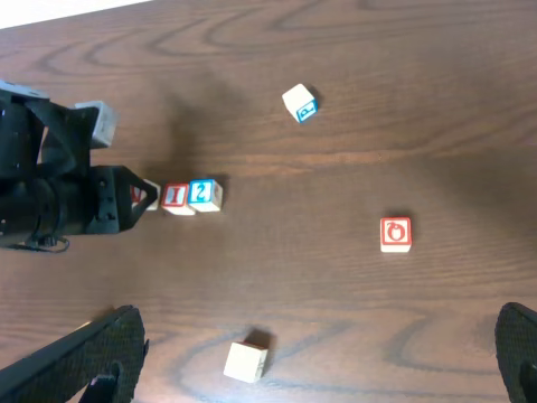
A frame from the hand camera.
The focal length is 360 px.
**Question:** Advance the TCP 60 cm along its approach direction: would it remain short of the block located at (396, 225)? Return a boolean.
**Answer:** False

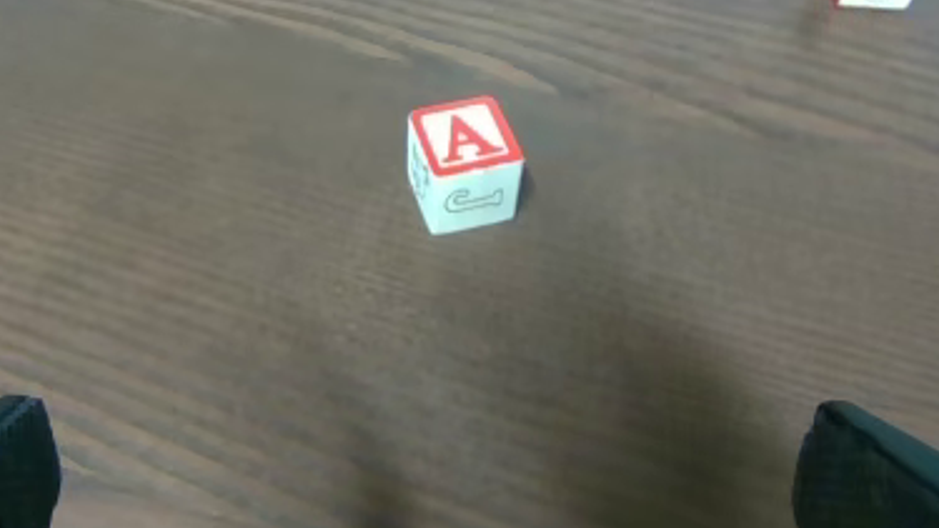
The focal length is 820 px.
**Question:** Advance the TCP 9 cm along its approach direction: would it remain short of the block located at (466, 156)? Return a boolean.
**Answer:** True

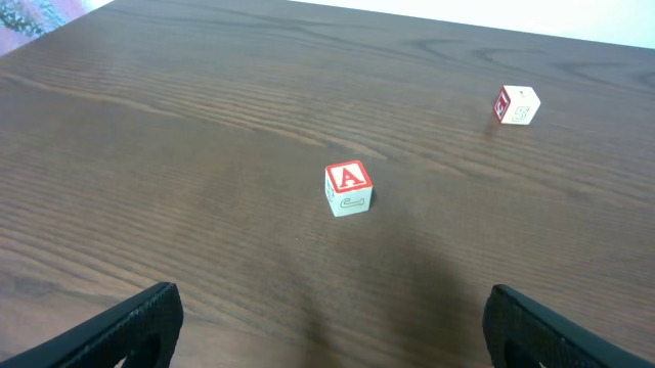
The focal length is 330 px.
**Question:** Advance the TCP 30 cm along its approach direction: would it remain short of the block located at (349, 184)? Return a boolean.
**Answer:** False

